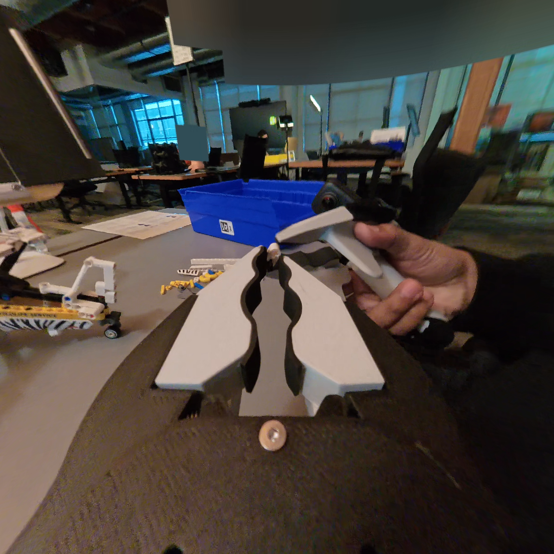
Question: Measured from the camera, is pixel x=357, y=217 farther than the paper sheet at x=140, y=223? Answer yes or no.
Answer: no

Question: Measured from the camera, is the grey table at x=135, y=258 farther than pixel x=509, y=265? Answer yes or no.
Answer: yes

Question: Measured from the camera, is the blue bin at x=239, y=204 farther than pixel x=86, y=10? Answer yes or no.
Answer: no

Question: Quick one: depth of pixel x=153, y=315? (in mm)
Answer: I'd estimate 289 mm.

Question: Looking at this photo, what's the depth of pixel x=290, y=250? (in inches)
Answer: About 16.3 in from the camera.

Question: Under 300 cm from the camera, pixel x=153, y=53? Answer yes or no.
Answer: no

